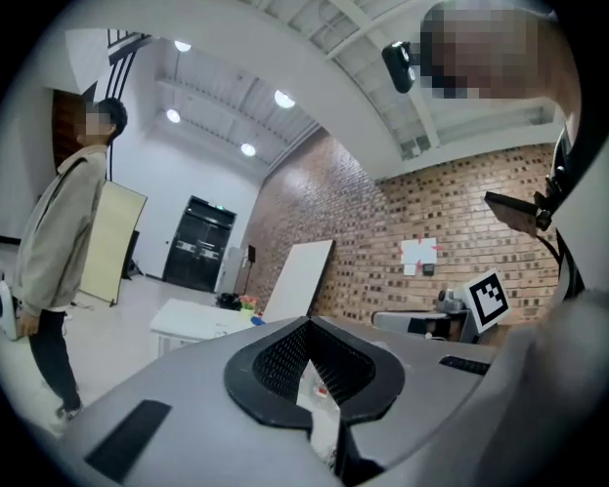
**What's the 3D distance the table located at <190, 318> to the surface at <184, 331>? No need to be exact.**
about 0.2 m

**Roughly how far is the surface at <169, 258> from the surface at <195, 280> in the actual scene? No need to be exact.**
about 1.2 m

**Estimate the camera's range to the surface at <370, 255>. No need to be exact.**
about 1.4 m

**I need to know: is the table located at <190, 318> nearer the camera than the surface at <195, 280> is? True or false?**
true

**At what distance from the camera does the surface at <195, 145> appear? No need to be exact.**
about 4.6 m

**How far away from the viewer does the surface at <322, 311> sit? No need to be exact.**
about 1.7 m

